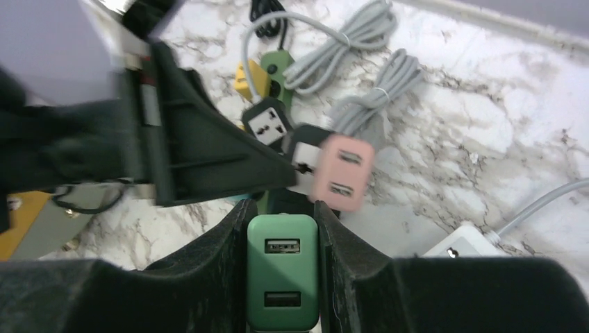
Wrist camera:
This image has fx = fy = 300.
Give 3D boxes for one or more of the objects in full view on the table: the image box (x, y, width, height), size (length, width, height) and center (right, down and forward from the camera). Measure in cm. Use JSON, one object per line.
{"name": "gray coiled cable", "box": [324, 49, 99, 86], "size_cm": [13.2, 4.1, 3.2], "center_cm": [9.8, -8.7, 36.8]}

